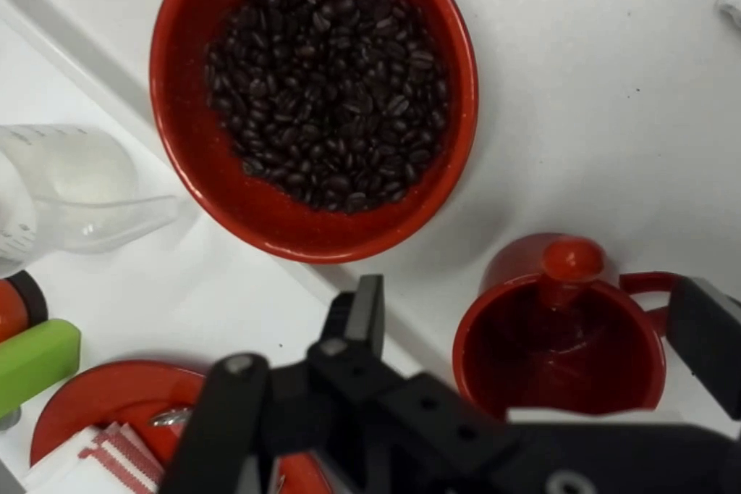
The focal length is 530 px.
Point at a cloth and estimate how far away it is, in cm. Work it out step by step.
Location: (103, 463)
Edge pixels: (43, 458), (154, 458)
Span in pixels = 154 − 43 = 111 px
Real span ≈ 7.4 cm
Distance = focal length × real span / span in pixels = 530 × 7.4 / 111 = 35.3 cm
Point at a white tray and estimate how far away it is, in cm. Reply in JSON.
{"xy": [659, 145], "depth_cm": 27.3}
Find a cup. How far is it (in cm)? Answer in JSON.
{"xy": [550, 355], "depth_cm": 30.2}
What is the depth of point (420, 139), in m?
0.267
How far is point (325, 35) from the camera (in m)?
0.275
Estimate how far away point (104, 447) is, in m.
0.371
